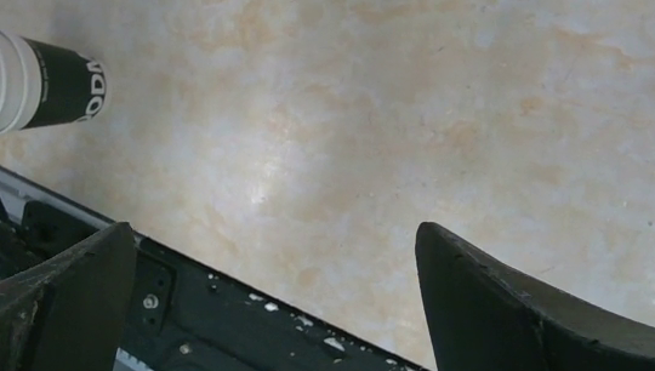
(1) closer one? point column 101, row 76 / point column 471, row 143
Solution: point column 471, row 143
(2) I want to know how far point column 358, row 16 is from the camera. (Unit: inches) Just the number.
Solution: 15.6
(3) How far does point column 530, row 96 lie from the point of view of this shot (inches)? Just the number.
Solution: 14.3
(4) depth from camera for point column 649, row 223
(Unit: inches) Just the number.
Solution: 13.7
(5) what depth is point column 409, row 359 at
(Unit: inches) Just the number.
Solution: 16.3
(6) How far are point column 471, row 143 and point column 530, row 96 from each other (inches)? Just the number.
Solution: 2.0
(7) Point column 541, row 150 — depth (inches)? Just the number.
Solution: 14.3
